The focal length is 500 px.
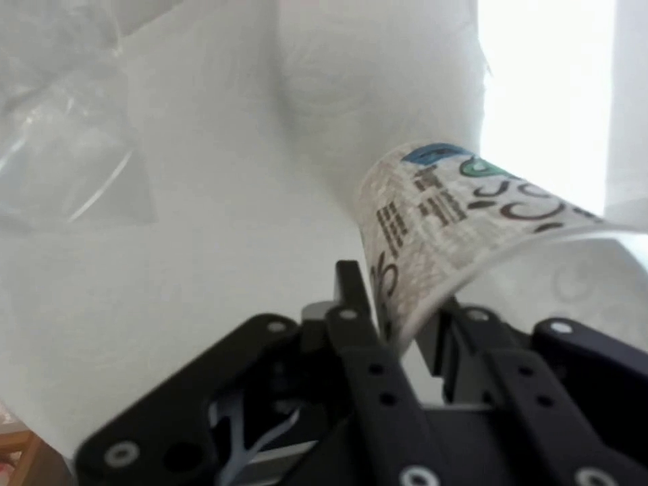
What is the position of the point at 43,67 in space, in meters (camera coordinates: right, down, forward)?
(-0.106, -0.066, 0.181)

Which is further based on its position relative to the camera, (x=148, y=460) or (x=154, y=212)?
(x=154, y=212)

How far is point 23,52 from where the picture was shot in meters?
0.177

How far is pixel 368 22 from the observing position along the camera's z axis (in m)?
0.190

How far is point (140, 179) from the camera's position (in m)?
0.207

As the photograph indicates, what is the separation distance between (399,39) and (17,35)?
143 millimetres

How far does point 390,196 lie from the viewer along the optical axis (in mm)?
187

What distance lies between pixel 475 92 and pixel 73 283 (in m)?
0.198

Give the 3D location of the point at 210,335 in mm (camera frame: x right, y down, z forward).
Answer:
(-59, 47, 251)

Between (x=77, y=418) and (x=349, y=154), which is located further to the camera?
(x=77, y=418)

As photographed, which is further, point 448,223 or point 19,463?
point 19,463

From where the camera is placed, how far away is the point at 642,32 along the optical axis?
208 mm

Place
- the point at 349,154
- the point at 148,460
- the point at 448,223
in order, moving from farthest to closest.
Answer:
the point at 349,154
the point at 448,223
the point at 148,460

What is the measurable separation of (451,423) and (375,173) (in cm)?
13.8

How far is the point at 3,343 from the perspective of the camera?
0.234 m

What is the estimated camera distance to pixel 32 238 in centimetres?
21.3

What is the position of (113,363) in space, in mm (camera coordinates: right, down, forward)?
(-109, 62, 249)

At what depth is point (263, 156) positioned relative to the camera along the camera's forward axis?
211mm

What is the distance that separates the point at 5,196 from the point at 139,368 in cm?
10.7

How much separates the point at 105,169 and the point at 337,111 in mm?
100

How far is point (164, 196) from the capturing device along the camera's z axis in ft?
0.698

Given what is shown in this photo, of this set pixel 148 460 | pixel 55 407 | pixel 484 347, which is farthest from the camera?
pixel 55 407

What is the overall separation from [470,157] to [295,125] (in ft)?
0.232
